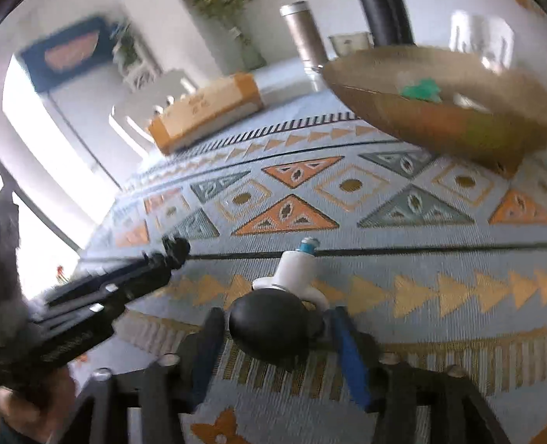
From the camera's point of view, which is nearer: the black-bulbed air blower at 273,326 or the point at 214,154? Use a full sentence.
The black-bulbed air blower at 273,326 and the point at 214,154 differ in depth, and the closer of them is the black-bulbed air blower at 273,326.
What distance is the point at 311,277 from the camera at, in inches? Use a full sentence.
The point at 311,277 sits 4.7 in from the camera.
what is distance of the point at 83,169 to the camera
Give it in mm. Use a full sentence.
The point at 83,169 sits 826 mm from the camera.
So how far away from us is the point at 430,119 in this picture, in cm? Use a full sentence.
The estimated depth of the point at 430,119 from the camera is 11.4 cm.
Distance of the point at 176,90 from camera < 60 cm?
no
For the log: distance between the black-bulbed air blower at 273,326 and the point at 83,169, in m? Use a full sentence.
A straight line from the black-bulbed air blower at 273,326 to the point at 83,169 would be 1.179 m long.
